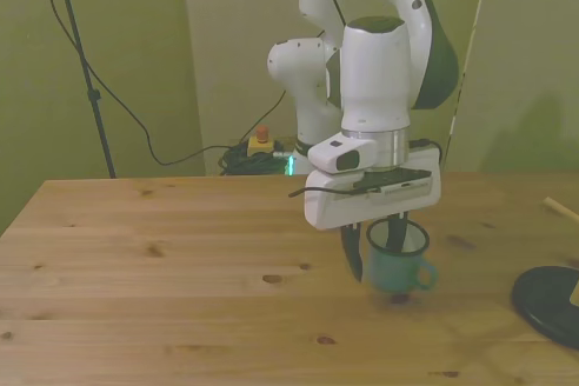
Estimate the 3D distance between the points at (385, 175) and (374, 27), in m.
0.181
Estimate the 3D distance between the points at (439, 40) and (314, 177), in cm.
25.4
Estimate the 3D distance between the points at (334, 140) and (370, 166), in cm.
6.7
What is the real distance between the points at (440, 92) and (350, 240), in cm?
23.4
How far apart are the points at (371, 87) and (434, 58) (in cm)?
13.4
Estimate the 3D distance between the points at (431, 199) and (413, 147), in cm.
8.0
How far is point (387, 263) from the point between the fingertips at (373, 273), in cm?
2.7
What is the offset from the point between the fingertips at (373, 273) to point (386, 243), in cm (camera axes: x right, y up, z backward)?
1.7, 4.6, 0.6
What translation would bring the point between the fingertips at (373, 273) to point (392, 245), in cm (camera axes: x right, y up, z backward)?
2.2, 4.3, 2.0
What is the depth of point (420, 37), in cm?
63.8
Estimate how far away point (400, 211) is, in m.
0.643
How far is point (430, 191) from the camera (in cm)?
64.5
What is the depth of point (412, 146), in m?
0.627
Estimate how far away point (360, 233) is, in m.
0.640
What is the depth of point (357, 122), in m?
0.574
